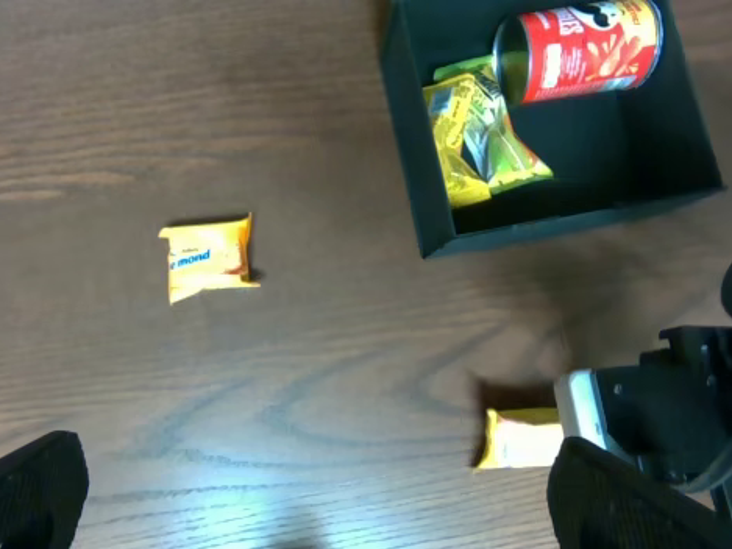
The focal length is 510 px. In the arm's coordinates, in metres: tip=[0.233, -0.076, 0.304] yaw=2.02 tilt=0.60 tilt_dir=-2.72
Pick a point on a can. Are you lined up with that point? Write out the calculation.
Can: at (579, 49)
Spot straight below the gripper: (304, 378)
Gap right in the image ~ 0.197 m
Gap up in the image ~ 0.243 m
Image right, in the arm's axes = (cos(yaw), sin(yaw)) = (cos(2.02), sin(2.02)) = (-0.434, 0.901)
Image up, in the arm's axes = (-sin(yaw), cos(yaw)) = (-0.901, -0.434)
Move = gap right * image right + gap up * image up = 0.197 * (-0.434, 0.901) + 0.243 * (-0.901, -0.434) = (-0.304, 0.072) m
New position = tip + move = (0.233, -0.076) + (-0.304, 0.072) = (-0.071, -0.004) m
Distance to move = sqrt((-0.304)**2 + 0.072**2) = 0.312 m
Lined up (within 0.02 m)? 0.312 >= 0.02, so no
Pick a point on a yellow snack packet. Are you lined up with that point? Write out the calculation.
Yellow snack packet: at (208, 247)
Spot straight below the gripper: (304, 378)
Gap right in the image ~ -0.076 m
Gap up in the image ~ 0.100 m
Image right, in the arm's axes = (cos(yaw), sin(yaw)) = (cos(2.02), sin(2.02)) = (-0.434, 0.901)
Image up, in the arm's axes = (-sin(yaw), cos(yaw)) = (-0.901, -0.434)
Move = gap right * image right + gap up * image up = -0.076 * (-0.434, 0.901) + 0.100 * (-0.901, -0.434) = (-0.057, -0.112) m
New position = tip + move = (0.233, -0.076) + (-0.057, -0.112) = (0.176, -0.188) m
Distance to move = sqrt((-0.057)**2 + (-0.112)**2) = 0.126 m
Lined up (within 0.02 m)? 0.126 >= 0.02, so no
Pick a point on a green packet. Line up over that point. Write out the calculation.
Green packet: at (509, 166)
Spot straight below the gripper: (304, 378)
Gap right in the image ~ 0.155 m
Gap up in the image ~ 0.166 m
Image right, in the arm's axes = (cos(yaw), sin(yaw)) = (cos(2.02), sin(2.02)) = (-0.434, 0.901)
Image up, in the arm's axes = (-sin(yaw), cos(yaw)) = (-0.901, -0.434)
Move = gap right * image right + gap up * image up = 0.155 * (-0.434, 0.901) + 0.166 * (-0.901, -0.434) = (-0.217, 0.068) m
New position = tip + move = (0.233, -0.076) + (-0.217, 0.068) = (0.016, -0.008) m
Distance to move = sqrt((-0.217)**2 + 0.068**2) = 0.227 m
Already lined up (within 0.02 m)? 0.227 >= 0.02, so no
